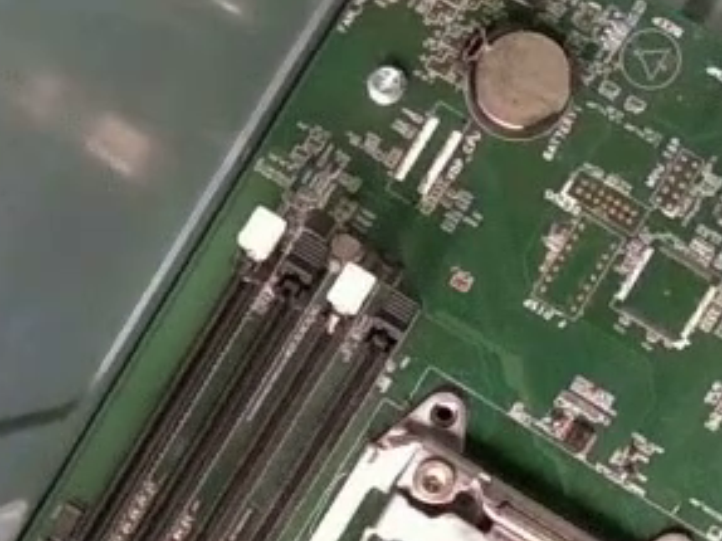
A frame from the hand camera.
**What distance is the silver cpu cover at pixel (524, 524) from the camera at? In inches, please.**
The depth is 7.8in.

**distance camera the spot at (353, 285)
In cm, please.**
19.2cm.

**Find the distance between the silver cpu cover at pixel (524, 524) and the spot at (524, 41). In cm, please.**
Close to 9.8cm.

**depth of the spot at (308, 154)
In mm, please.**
Depth: 212mm.

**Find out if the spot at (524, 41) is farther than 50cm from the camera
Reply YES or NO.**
NO

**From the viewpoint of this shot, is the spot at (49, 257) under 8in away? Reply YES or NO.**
YES

